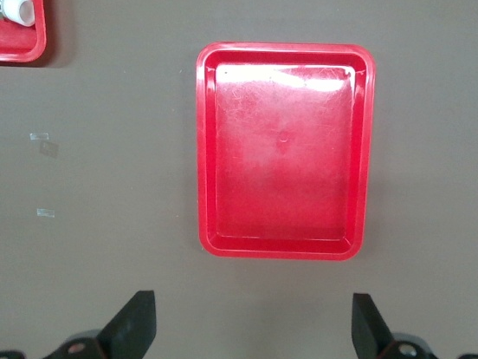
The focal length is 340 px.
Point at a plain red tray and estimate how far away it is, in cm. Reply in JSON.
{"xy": [286, 151], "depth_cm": 54.0}
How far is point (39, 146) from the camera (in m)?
0.554
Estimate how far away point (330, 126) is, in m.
0.530
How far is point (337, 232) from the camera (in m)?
0.561
